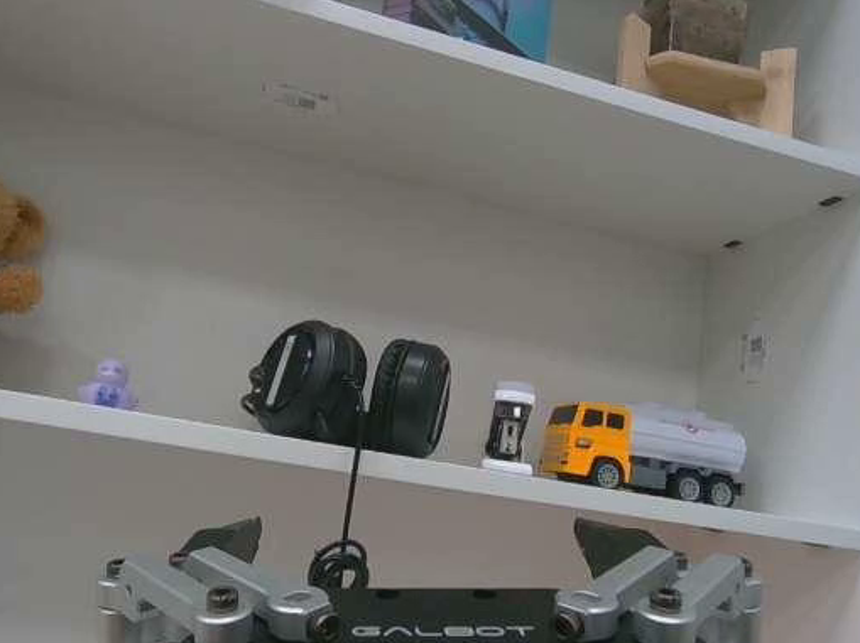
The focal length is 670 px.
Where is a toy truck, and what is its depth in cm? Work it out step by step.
Pixel: (683, 454)
Opposite edges: (547, 432), (742, 463)
Size in pixels = √((742 - 547)² + (463 - 432)²) = 197 px
Real size ≈ 19.9 cm
Depth = focal length · real size / size in pixels = 670 · 19.9 / 197 = 67.7 cm
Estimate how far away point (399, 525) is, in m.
0.71
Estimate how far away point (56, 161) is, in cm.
68.4
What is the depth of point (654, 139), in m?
0.61
